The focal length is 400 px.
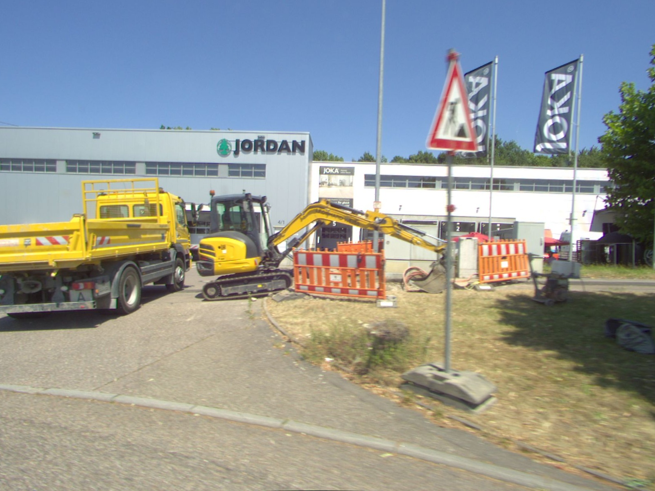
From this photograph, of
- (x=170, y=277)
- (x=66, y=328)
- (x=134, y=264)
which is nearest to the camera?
(x=66, y=328)

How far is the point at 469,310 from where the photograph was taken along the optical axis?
7.67 meters

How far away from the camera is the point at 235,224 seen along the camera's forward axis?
10.2 meters

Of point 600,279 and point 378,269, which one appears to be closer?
point 378,269

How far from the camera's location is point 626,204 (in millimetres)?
17516

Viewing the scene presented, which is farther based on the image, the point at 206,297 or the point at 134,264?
the point at 206,297

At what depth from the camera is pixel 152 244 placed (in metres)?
9.43

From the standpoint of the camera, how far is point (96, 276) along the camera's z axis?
758 cm

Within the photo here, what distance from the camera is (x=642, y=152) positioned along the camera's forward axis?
53.7 ft

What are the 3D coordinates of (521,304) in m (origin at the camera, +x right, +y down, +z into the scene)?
(3.81, 1.12, 8.03)

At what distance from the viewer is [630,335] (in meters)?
5.04

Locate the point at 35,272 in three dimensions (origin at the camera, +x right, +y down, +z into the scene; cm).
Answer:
(-539, 48, 723)

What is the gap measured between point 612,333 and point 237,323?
5.67m

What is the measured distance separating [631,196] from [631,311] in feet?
44.0

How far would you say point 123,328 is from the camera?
6924mm

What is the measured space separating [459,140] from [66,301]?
7.20m

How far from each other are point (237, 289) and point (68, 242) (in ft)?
12.3

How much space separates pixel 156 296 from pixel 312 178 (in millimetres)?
30885

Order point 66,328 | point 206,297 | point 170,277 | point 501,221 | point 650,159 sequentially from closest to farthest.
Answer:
point 66,328, point 206,297, point 170,277, point 650,159, point 501,221

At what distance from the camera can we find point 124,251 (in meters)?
7.97

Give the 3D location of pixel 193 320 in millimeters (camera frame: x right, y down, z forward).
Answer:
(-2506, 1351, 7411)

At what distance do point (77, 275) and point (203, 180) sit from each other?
29.7m

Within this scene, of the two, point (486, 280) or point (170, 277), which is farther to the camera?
point (170, 277)
